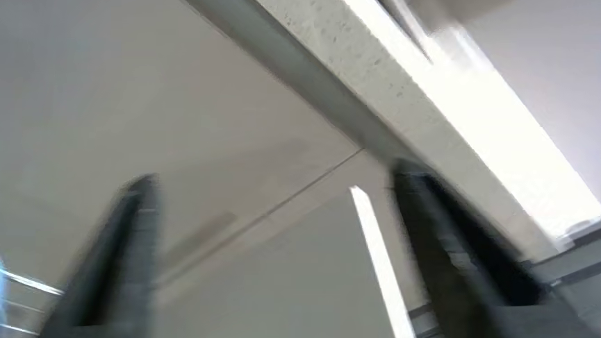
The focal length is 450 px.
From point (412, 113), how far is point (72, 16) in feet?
0.806

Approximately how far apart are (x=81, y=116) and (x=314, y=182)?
0.670 ft

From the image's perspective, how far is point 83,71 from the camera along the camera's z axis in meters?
0.298

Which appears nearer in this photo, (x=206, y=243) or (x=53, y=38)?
(x=53, y=38)

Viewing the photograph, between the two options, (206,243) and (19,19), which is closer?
(19,19)

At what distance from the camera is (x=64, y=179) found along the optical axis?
357 millimetres

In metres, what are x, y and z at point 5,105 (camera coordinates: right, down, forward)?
(-0.211, -0.047, 0.302)

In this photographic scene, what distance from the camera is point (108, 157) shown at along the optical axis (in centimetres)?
35.1

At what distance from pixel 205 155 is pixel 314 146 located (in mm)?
92

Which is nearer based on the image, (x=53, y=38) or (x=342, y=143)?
(x=53, y=38)

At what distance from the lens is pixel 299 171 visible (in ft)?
1.321

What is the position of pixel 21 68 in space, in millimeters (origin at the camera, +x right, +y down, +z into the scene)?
(-188, -69, 287)

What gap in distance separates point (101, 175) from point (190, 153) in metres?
0.078

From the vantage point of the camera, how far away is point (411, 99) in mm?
345

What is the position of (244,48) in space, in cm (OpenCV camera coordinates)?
(-4.0, -8.2, 31.3)

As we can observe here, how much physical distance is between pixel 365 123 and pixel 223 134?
4.58 inches

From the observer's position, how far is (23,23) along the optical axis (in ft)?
0.881

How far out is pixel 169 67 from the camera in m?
0.310

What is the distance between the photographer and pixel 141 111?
0.329 metres

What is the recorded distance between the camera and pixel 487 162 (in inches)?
16.08

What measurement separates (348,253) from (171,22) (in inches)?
7.46
